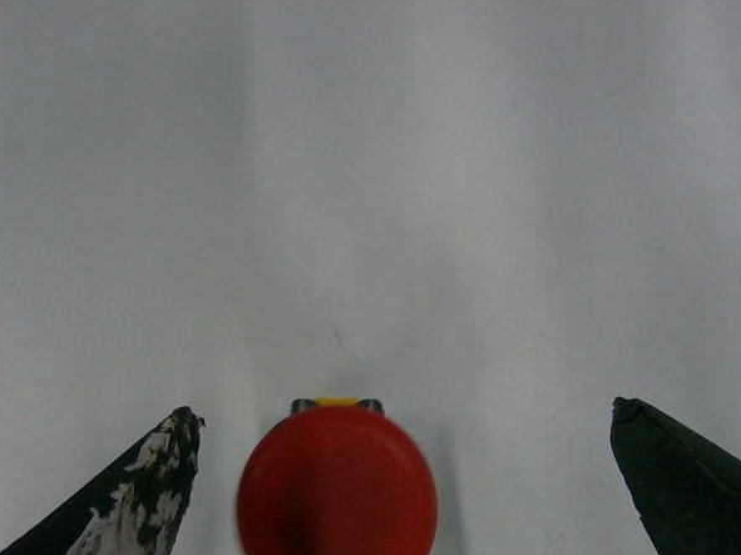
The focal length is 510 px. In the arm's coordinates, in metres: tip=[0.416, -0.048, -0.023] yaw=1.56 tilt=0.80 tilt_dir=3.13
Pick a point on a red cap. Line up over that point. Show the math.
Red cap: pixel (336, 501)
Spot straight below the gripper: (409, 422)
Offset right in the image: about -0.015 m
Offset up in the image: about -0.014 m
Image right, in the arm's axes = (cos(yaw), sin(yaw)) = (cos(1.56), sin(1.56)) = (0.011, 1.000)
Image up, in the arm's axes = (-sin(yaw), cos(yaw)) = (-1.000, 0.011)
Move = offset right * image right + offset up * image up = -0.015 * (0.011, 1.000) + (-0.014) * (-1.000, 0.011) = (0.014, -0.015) m
Target = tip + move = (0.416, -0.048) + (0.014, -0.015) = (0.430, -0.063) m
Distance to move = sqrt(0.014^2 + (-0.015)^2) = 0.021 m
Lined up to begin with (within 0.02 m)? 0.021 >= 0.02, so no
